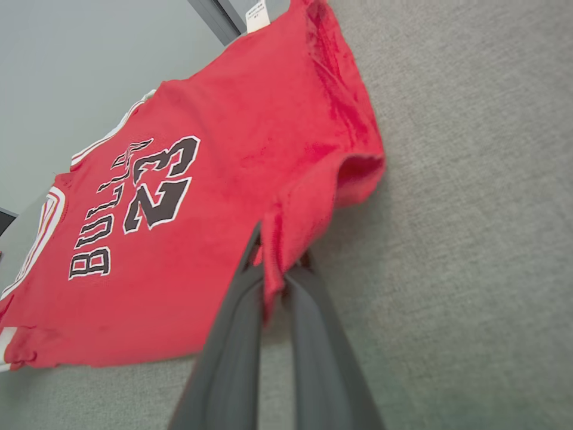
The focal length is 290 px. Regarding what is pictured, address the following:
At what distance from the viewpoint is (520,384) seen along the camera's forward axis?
9.1cm

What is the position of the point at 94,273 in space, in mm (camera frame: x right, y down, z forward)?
(-154, 46, 227)

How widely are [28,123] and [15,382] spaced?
74.2cm

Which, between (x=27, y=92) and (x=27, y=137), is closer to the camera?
(x=27, y=92)

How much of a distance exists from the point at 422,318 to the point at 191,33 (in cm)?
68.3

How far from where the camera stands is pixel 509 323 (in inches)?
3.85

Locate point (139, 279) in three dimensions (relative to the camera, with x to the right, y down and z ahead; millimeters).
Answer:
(-98, 43, 192)

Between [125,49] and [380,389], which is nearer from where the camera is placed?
[380,389]

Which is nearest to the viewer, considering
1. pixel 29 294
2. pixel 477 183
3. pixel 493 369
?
pixel 493 369

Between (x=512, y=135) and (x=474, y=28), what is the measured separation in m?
0.07

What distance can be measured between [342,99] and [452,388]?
14.2 centimetres

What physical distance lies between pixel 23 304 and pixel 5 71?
64.4cm

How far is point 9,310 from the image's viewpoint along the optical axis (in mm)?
279

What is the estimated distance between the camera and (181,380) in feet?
0.50

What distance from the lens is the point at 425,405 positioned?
10.0 cm

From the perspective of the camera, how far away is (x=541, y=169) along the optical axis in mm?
110

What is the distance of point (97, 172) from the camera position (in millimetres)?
333

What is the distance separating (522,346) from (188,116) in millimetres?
274

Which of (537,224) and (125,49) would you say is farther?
(125,49)

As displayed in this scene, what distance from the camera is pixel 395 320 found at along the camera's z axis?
0.375 feet

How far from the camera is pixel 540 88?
122mm

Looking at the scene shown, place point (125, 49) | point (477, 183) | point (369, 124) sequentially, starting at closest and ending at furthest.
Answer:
point (477, 183), point (369, 124), point (125, 49)

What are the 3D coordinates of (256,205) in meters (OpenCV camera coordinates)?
(-0.017, -0.006, 0.162)
